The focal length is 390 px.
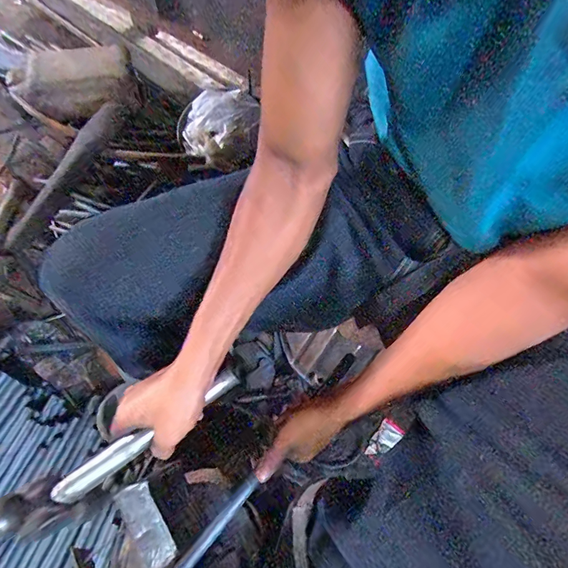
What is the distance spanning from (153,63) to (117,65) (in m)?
0.150

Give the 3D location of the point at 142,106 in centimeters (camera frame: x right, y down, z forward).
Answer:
(-39.6, -49.6, 109.4)

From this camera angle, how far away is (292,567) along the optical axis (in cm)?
53.1

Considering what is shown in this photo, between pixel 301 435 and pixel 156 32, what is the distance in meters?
1.249

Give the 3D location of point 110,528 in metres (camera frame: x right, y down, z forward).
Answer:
(-0.303, 0.427, 0.684)

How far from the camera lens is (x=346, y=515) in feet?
1.786

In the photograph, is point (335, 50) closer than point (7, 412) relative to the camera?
Yes

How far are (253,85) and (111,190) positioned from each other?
1.339 ft

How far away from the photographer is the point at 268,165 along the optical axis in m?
0.372

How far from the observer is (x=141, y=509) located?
0.427 metres

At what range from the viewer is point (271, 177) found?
375 millimetres

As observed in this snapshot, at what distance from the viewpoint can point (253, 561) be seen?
0.538 meters

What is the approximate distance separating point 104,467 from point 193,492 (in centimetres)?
37.9

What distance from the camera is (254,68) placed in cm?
91.0

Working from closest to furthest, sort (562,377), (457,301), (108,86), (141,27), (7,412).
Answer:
(457,301) < (562,377) < (7,412) < (108,86) < (141,27)

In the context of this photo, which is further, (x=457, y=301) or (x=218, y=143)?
(x=218, y=143)

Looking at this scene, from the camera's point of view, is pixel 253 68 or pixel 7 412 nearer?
pixel 7 412

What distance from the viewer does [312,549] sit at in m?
0.505

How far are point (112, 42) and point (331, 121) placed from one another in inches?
38.52

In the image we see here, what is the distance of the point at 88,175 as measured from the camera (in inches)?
32.91

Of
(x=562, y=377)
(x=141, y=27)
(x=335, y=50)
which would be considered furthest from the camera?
(x=141, y=27)

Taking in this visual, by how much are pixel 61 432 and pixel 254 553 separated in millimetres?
439

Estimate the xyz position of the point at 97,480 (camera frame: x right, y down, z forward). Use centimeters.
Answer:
(-19.2, 20.2, 40.4)
